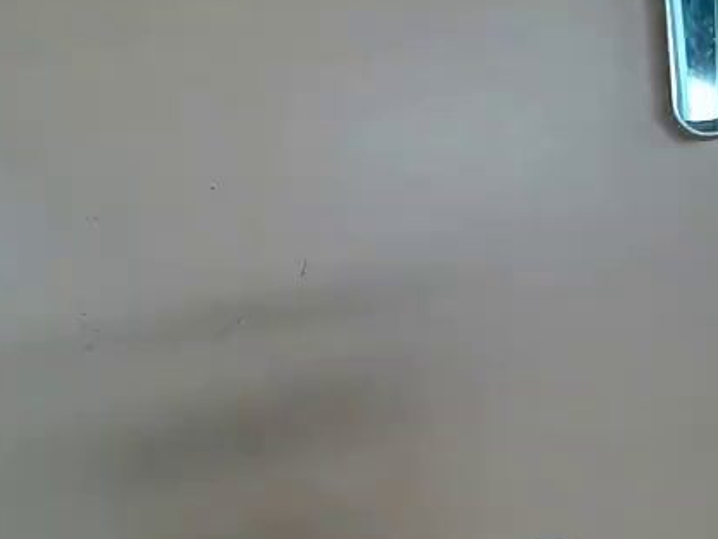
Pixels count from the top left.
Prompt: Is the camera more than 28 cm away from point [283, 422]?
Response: yep

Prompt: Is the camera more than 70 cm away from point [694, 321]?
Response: nope

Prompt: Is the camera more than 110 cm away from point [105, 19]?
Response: nope

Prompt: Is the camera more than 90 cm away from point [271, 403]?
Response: nope

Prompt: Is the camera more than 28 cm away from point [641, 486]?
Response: yep

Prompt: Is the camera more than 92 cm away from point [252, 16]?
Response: nope

